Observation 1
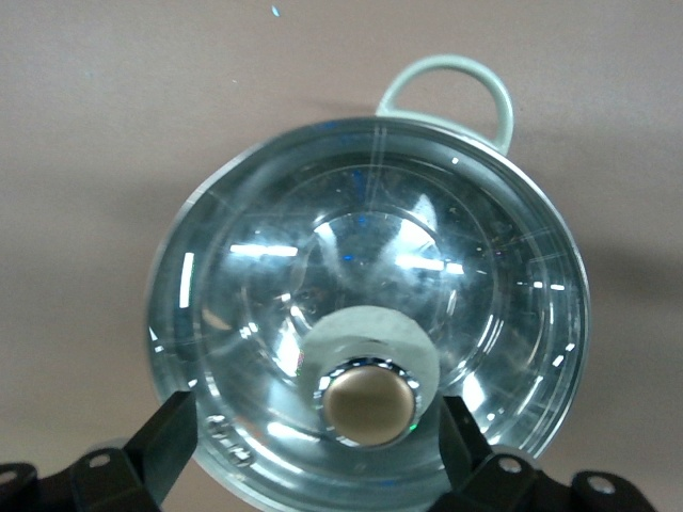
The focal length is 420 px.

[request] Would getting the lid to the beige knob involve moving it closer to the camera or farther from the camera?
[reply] Closer
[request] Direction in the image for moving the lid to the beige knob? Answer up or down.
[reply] Down
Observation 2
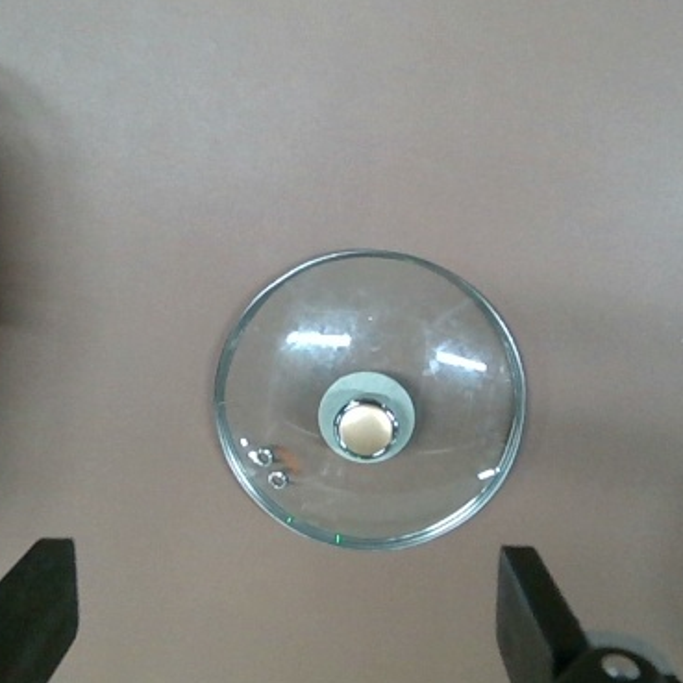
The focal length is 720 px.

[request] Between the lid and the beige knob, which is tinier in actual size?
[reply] The beige knob
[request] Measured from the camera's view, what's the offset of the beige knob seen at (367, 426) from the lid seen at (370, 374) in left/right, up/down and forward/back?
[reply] Left by 0.4 cm, down by 3.4 cm, back by 2.9 cm
